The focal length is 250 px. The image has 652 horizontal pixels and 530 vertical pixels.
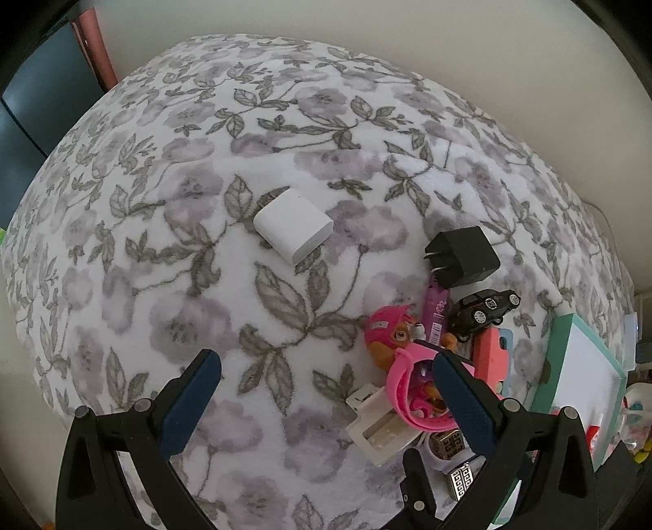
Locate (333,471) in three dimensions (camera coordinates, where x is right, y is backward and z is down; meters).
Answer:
(0.007, -0.143, 0.139)

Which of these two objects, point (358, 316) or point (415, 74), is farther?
point (415, 74)

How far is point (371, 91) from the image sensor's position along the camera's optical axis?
252mm

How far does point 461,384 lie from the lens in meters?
0.079

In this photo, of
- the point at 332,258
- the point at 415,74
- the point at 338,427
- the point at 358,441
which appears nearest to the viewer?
the point at 358,441

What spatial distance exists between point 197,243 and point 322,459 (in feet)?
0.625

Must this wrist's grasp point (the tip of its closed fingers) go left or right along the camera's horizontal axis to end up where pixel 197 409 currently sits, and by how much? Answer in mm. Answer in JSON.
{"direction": "left", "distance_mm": 48}

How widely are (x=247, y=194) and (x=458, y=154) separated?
8.93 inches

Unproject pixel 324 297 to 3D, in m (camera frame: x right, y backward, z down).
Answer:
(0.000, -0.178, 0.012)

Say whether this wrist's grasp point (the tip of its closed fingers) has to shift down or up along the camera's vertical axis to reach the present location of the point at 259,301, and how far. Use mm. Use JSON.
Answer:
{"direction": "up", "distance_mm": 20}

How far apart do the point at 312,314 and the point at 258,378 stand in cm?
5.9

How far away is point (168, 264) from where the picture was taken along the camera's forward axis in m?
0.175

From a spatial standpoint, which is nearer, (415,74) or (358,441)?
(358,441)

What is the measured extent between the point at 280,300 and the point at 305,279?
2.3 centimetres

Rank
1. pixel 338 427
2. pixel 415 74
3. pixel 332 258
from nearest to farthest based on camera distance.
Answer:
pixel 338 427 < pixel 332 258 < pixel 415 74

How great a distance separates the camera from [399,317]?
5.72 inches

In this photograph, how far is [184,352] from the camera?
0.159 meters

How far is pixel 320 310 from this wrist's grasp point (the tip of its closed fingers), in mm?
47

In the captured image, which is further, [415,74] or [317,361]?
[415,74]

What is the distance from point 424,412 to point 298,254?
13.1 centimetres

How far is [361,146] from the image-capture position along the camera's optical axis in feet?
0.721

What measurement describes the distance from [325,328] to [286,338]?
2.8 centimetres

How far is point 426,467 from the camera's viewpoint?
146mm

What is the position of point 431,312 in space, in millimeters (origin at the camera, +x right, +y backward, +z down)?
(78, -172, 24)

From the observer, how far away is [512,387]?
0.167 m

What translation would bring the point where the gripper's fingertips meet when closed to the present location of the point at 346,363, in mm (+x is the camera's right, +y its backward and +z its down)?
(15, -36, 23)

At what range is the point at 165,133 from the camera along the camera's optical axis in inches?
8.52
